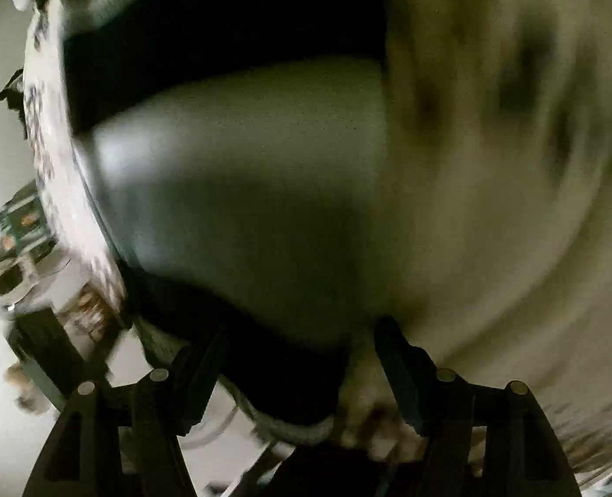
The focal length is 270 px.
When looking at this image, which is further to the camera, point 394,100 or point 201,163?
point 201,163

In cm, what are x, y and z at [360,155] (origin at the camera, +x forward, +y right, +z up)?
(7.7, 1.6, 2.8)

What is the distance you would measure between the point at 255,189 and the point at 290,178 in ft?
0.047

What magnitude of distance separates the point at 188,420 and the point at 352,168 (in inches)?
3.60

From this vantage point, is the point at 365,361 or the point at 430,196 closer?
the point at 430,196

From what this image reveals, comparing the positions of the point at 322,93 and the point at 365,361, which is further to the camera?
the point at 365,361

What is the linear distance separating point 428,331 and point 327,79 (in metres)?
0.102

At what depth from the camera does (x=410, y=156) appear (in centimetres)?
7.3

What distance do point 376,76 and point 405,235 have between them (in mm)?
51

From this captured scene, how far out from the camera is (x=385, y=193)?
0.265ft

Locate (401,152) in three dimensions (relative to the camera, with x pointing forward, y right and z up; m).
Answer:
(0.073, 0.028, 0.028)

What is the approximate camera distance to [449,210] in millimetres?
77

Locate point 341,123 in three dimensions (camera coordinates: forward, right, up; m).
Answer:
(0.073, 0.010, 0.036)

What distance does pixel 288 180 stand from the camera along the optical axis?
0.088m

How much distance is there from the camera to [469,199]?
7.3cm

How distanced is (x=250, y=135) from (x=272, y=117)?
0.40 inches

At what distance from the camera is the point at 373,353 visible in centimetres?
11.6

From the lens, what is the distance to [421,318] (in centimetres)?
10.1

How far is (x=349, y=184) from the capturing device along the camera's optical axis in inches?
3.25

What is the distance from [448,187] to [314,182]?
43 millimetres

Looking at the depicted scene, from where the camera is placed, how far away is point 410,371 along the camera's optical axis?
0.081m
